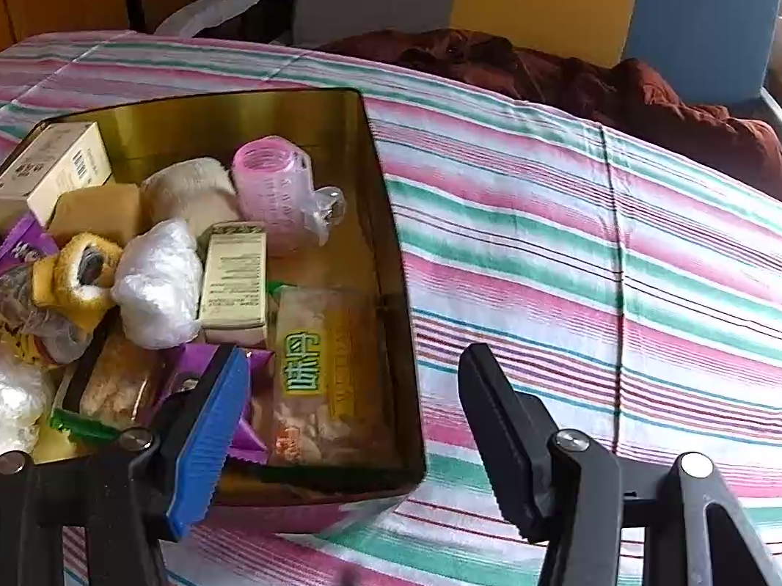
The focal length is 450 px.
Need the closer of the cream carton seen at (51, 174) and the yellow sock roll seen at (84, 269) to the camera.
yellow sock roll
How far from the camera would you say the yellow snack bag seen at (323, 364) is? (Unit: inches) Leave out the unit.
7.6
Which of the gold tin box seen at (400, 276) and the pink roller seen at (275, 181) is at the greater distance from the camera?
pink roller
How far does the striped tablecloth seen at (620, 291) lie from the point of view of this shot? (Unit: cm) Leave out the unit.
26.4
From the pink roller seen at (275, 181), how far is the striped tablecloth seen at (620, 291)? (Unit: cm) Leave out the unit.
23.3
